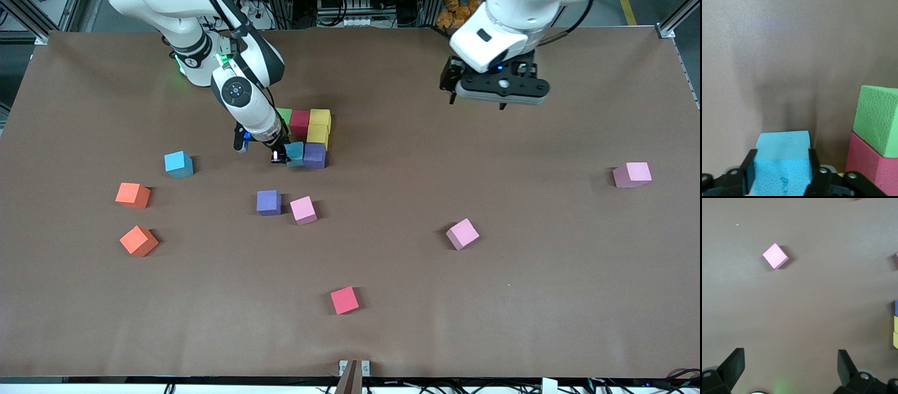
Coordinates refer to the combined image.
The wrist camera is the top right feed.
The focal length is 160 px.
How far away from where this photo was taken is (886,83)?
19.7cm

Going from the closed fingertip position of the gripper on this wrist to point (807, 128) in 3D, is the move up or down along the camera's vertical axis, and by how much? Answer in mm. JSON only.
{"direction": "up", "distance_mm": 22}

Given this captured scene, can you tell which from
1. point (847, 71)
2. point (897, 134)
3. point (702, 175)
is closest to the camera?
point (702, 175)

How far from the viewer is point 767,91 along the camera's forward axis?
182mm

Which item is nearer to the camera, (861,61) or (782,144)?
(782,144)

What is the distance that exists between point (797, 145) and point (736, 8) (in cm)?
15.3

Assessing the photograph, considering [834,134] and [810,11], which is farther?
[834,134]

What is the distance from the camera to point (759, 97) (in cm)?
18.2

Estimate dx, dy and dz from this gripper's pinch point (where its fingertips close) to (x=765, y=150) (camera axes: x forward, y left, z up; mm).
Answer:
(-12, 15, 10)

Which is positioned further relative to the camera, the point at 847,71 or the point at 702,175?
the point at 847,71

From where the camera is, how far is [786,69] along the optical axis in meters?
0.179

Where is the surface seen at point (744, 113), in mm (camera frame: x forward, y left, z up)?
(184, 66, -18)

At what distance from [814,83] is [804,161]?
0.290 feet

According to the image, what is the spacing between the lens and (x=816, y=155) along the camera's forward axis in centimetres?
14.3

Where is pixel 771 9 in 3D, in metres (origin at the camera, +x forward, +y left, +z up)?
(0.163, 0.030, 0.093)

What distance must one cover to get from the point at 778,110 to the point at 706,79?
8.8cm

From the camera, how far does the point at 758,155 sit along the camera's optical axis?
0.470 feet

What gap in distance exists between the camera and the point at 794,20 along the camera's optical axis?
0.168m

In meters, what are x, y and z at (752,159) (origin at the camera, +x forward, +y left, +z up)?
(0.135, 0.041, -0.053)

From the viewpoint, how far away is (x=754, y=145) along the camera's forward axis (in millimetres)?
195

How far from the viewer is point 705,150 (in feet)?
0.620

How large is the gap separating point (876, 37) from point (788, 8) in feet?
0.339

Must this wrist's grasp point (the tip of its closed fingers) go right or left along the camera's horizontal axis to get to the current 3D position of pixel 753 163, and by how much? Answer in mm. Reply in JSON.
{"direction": "left", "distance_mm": 22}

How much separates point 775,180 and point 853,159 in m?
0.110

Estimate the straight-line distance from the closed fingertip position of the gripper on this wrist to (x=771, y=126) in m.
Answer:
0.042

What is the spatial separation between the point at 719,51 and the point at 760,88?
0.195 feet

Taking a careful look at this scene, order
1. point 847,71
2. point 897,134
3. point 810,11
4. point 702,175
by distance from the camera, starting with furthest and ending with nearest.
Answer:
point 847,71 > point 810,11 > point 897,134 > point 702,175
